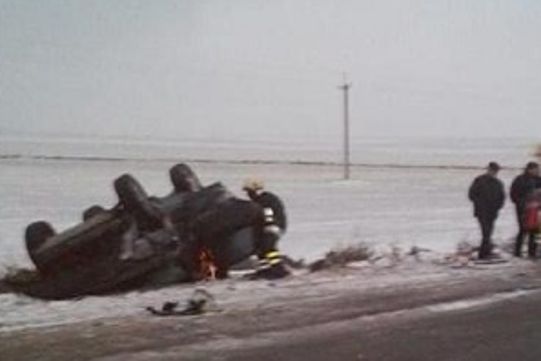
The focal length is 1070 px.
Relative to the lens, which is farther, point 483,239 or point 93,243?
point 483,239

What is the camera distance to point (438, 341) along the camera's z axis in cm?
972

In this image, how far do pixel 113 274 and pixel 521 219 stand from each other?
7.87 metres

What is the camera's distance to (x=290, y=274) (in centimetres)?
1555

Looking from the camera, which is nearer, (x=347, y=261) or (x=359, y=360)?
(x=359, y=360)

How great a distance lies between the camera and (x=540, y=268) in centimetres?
1634

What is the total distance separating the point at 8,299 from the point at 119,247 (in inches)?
61.8

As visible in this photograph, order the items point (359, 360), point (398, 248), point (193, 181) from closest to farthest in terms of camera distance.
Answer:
1. point (359, 360)
2. point (193, 181)
3. point (398, 248)

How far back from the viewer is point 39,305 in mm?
12619

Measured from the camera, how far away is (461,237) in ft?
75.0

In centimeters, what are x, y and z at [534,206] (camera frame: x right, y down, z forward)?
(450, 45, 1800)

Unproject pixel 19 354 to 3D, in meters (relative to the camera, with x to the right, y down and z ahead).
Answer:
(-2.19, 1.52, 9.32)

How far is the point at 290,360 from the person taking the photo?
8.88 metres

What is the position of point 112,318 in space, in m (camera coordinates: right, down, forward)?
(-1.71, 1.49, 11.53)

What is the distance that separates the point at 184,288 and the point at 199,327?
10.3ft

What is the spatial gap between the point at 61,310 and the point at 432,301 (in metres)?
4.34

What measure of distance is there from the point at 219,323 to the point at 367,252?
7.15m

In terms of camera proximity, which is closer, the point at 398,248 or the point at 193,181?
the point at 193,181

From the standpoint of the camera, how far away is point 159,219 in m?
14.3

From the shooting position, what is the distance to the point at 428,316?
37.5 ft

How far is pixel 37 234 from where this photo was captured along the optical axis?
599 inches

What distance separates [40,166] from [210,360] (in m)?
62.3

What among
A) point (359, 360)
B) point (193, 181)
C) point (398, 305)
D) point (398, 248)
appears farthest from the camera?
point (398, 248)
